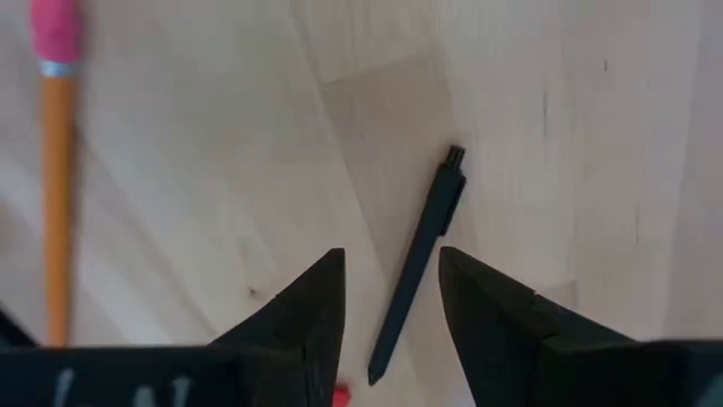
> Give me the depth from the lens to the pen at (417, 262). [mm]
around 177 millimetres
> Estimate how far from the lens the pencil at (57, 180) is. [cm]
around 15.4 centimetres
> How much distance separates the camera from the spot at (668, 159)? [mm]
around 159 millimetres
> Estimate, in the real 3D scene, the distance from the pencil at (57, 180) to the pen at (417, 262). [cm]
around 16.3 centimetres
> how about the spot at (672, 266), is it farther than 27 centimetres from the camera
no
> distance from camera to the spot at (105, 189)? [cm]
around 16.1 centimetres
